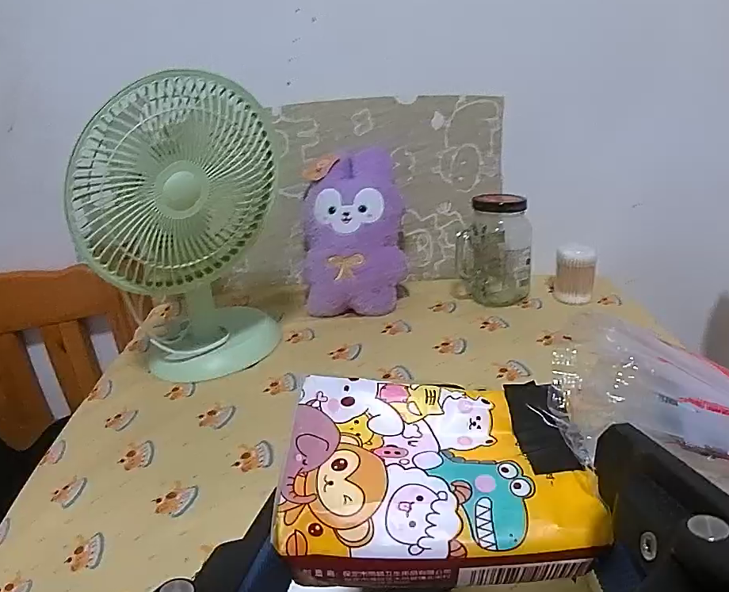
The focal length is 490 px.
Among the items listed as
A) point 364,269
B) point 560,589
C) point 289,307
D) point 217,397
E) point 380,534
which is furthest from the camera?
point 289,307

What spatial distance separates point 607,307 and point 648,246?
21.8 centimetres

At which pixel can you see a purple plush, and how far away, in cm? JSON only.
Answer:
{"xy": [356, 242], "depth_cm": 62.0}

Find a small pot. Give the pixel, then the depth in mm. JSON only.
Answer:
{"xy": [575, 274], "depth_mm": 617}

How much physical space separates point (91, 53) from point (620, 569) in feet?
2.780

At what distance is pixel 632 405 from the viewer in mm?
98

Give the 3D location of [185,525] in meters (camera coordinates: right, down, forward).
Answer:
(-0.139, 0.162, 0.316)

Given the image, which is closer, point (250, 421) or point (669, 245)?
point (250, 421)

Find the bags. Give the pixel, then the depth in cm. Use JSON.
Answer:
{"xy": [685, 417], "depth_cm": 9.4}

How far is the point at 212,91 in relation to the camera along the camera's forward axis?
0.419 m

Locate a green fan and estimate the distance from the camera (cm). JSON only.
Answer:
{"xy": [177, 219], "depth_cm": 42.4}

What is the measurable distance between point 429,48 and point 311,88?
0.173 metres

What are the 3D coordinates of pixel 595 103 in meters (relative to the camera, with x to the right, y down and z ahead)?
(0.337, -0.309, 0.650)

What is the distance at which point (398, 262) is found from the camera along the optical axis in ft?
2.098

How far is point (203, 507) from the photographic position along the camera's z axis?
33.4cm

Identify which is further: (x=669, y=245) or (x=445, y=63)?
(x=669, y=245)

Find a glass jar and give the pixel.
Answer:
(500, 250)

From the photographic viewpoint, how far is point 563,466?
100 mm

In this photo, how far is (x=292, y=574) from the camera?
0.306 ft

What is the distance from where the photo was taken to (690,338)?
788 millimetres

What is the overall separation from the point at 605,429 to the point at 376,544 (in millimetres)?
56

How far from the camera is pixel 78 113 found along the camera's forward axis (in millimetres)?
641

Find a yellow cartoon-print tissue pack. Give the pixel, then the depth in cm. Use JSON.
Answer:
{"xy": [439, 472], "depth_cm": 10.1}
